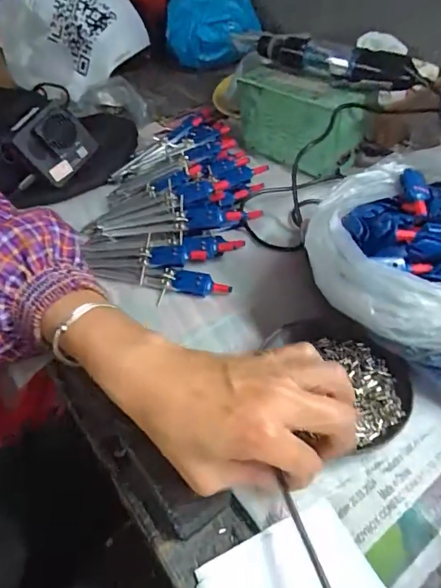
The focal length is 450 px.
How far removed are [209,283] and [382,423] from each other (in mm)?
198

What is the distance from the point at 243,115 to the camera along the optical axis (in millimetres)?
679

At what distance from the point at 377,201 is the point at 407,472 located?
212 mm

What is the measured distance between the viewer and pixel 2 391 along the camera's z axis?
30.45 inches

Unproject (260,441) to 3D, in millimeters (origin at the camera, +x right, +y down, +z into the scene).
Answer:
(22, 79, 245)

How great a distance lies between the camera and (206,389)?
0.257m

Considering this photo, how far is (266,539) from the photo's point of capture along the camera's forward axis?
0.947 ft

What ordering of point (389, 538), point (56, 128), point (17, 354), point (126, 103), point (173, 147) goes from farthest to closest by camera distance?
point (126, 103) → point (173, 147) → point (56, 128) → point (17, 354) → point (389, 538)

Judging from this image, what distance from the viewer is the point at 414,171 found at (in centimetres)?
40.0

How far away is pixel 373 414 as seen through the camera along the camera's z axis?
32.7cm

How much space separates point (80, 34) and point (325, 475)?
78.8 centimetres

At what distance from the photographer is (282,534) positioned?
29.0 cm

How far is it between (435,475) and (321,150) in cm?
37.1

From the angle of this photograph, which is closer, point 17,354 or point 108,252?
point 17,354

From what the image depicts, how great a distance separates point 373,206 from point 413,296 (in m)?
0.105

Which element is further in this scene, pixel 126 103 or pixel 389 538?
pixel 126 103

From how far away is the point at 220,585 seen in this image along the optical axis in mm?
273

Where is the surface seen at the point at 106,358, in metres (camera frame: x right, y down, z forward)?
(-0.068, 0.038, 0.276)

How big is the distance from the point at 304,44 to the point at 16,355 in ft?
1.575

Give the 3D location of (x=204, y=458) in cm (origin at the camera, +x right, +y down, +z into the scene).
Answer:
(-0.9, 9.1, 25.5)

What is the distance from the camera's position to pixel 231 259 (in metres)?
0.475

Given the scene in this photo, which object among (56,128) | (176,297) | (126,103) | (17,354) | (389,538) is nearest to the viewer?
(389,538)

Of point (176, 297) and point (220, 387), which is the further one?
point (176, 297)
